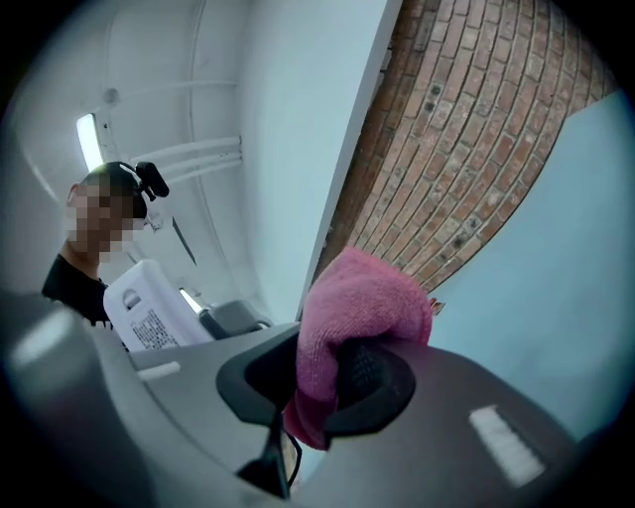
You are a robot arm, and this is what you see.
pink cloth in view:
YES
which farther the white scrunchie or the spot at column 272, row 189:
no white scrunchie in this image
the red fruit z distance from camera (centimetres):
not found
